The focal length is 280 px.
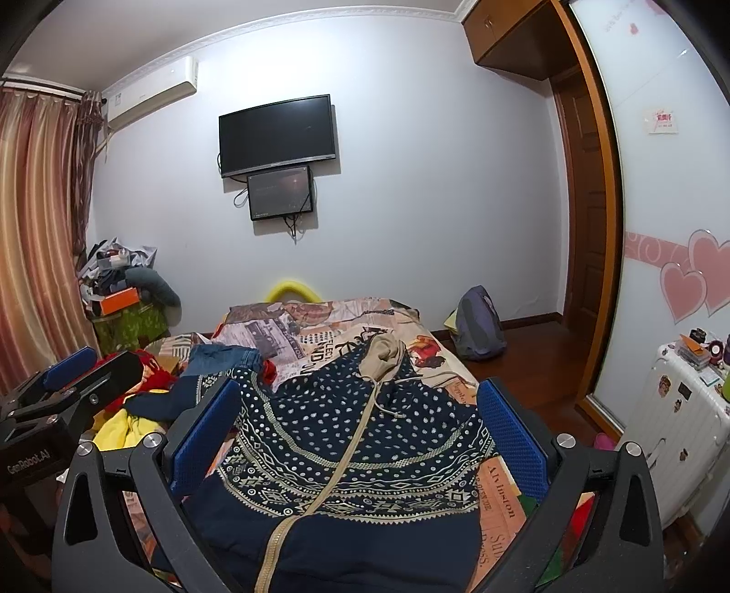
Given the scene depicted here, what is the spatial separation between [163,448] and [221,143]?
1.861m

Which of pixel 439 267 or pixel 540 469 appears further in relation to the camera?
pixel 439 267

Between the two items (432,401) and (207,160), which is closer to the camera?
(432,401)

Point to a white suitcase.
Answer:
(679,433)

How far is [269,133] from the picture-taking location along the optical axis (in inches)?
55.79

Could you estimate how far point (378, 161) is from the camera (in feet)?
5.105

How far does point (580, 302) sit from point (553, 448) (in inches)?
87.78

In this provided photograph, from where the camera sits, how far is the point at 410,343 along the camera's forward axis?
868 millimetres

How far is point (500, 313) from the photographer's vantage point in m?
1.902

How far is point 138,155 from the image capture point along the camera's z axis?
141.1 centimetres

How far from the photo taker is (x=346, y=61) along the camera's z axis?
1325 mm

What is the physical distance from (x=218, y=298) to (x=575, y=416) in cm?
223.5

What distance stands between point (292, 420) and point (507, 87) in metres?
2.338

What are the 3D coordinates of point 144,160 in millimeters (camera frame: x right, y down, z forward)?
(-1552, -1030, 1433)

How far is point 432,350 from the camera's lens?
831 millimetres

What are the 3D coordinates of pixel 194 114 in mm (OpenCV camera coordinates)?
(-1108, -1280, 1370)

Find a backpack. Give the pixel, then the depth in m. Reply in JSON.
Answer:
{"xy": [480, 329], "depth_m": 1.600}

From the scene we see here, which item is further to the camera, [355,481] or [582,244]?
[582,244]

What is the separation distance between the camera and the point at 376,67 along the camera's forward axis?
134.6cm

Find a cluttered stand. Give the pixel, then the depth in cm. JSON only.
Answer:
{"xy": [127, 302], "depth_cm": 130.4}
